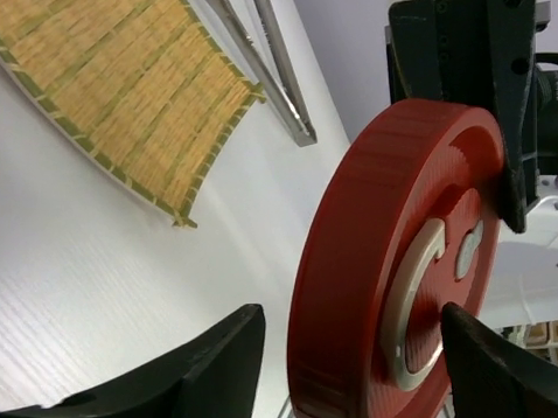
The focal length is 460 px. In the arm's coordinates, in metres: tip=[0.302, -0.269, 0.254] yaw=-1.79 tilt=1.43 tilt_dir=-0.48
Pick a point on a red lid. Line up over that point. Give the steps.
Red lid: at (418, 173)
Going straight down, the gripper lands at: (348, 314)
Offset right in the image ≈ -0.046 m (measured in the arm's xy plane; from this camera angle, the point appears right of the landing spot)
Offset up in the image ≈ 0.014 m
Image right, in the arm's axes = (cos(yaw), sin(yaw)) = (cos(-1.79), sin(-1.79)) = (-0.217, -0.976)
Image up, in the arm's axes = (-sin(yaw), cos(yaw)) = (0.976, -0.217)
Move = offset right × image right + offset up × image up = -0.046 × (-0.217, -0.976) + 0.014 × (0.976, -0.217) = (0.024, 0.042) m
Goal = tip + move = (0.302, -0.269) + (0.024, 0.042) = (0.326, -0.227) m
Distance to move = √(0.024² + 0.042²) = 0.048 m
Lined up already (within 0.02 m)? 0.048 ≥ 0.02, so no
